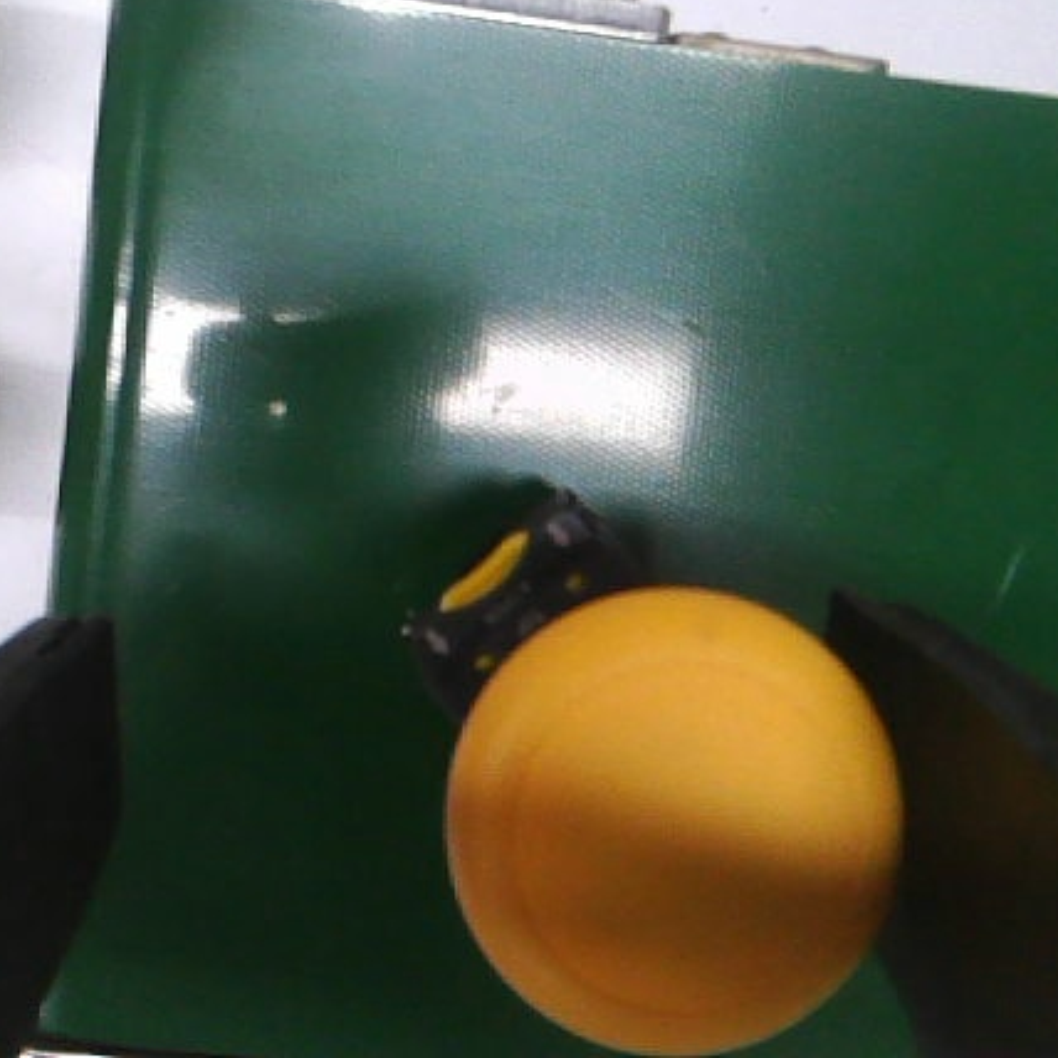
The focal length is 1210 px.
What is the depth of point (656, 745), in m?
0.10
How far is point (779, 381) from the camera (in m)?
0.18
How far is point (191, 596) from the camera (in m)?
0.17
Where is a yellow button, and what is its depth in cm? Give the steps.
Position in the image: (673, 799)
Edges: (448, 821), (901, 821)
Apparent size = 901 - 448 = 453 px
Real size: about 3.9 cm
Distance = focal length * real size / apparent size = 1210 * 3.9 / 453 = 10.4 cm
